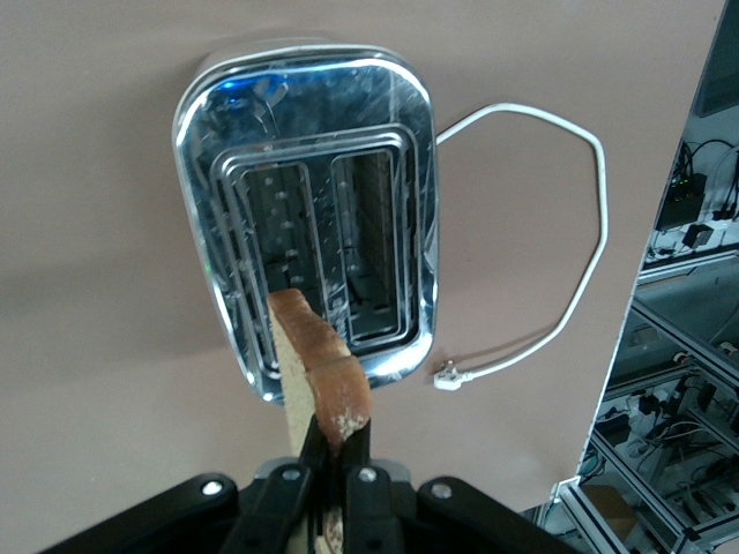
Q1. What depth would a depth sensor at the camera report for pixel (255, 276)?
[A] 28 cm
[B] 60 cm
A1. A

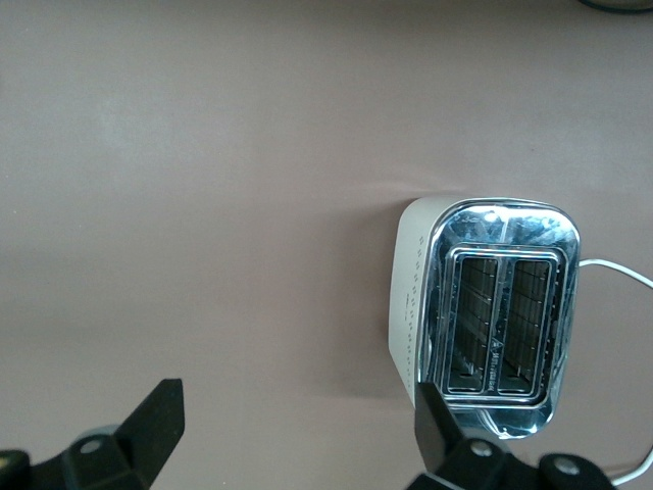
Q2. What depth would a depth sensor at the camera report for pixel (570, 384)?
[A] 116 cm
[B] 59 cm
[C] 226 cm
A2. B

